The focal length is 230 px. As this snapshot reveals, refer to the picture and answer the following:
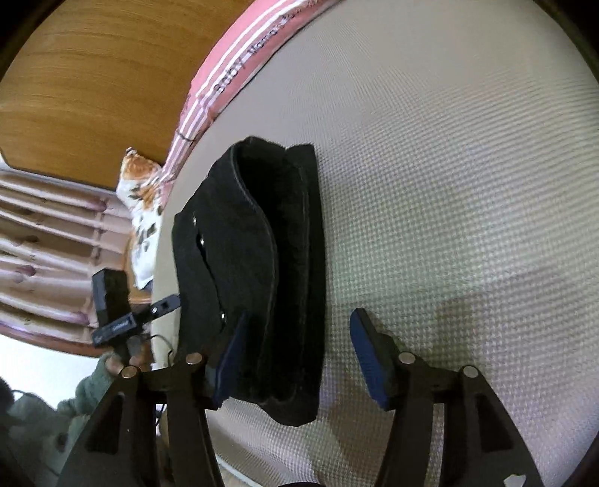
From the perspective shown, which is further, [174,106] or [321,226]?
[174,106]

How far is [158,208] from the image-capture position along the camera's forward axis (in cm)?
82.9

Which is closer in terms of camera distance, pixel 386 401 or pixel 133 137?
pixel 386 401

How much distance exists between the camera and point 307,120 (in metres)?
0.187

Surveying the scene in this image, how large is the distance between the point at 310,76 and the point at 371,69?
8.8 centimetres

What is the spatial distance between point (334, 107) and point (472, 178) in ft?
0.423

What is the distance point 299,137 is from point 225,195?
4.03 inches

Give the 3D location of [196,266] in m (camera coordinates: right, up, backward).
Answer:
(-0.098, -0.012, -0.209)

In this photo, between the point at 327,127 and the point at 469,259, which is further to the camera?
the point at 327,127

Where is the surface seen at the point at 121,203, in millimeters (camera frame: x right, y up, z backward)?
(-1012, 288, -1017)

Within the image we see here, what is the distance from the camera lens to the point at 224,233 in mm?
147

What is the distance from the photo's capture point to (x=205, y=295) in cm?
20.0

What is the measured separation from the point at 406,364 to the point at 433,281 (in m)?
0.043

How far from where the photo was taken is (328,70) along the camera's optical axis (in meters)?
0.177

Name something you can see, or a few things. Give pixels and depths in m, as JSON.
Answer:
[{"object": "folded pants", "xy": [262, 262], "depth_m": 0.127}]

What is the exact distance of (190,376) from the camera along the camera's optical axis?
0.067 metres

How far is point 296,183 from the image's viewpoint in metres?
0.137

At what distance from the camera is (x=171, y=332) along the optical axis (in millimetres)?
422
